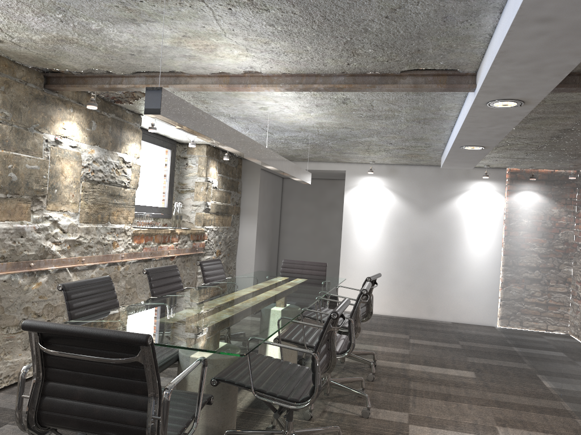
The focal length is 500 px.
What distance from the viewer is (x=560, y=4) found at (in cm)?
168

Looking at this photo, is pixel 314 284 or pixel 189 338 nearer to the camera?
pixel 189 338

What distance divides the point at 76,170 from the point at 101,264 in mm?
808

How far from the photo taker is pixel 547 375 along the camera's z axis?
4.31 meters

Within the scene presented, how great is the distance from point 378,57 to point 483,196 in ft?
15.4

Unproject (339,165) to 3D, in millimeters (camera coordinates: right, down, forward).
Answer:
(707, -757, 7333)

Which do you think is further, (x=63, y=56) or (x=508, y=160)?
(x=508, y=160)

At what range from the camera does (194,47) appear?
2.75m

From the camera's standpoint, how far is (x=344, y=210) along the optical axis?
23.9ft

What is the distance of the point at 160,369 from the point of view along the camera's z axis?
8.22ft

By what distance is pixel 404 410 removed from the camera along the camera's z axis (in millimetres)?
3421

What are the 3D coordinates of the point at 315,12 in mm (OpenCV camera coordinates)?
(111, -898, 2202)

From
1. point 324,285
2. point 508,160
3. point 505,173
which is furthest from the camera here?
point 505,173

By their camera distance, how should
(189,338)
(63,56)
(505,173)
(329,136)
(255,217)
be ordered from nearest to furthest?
(189,338), (63,56), (329,136), (505,173), (255,217)

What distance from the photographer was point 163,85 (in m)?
3.31

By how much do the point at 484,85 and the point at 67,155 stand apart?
294 cm

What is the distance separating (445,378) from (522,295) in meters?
1.73

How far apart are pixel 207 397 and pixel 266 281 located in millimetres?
2195

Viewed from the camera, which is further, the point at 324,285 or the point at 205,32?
the point at 324,285

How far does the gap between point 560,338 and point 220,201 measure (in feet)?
14.3

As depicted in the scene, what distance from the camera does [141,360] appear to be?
1.66m

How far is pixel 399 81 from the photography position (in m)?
3.00

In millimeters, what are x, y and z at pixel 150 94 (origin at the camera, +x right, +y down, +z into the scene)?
(-570, -499, 2044)
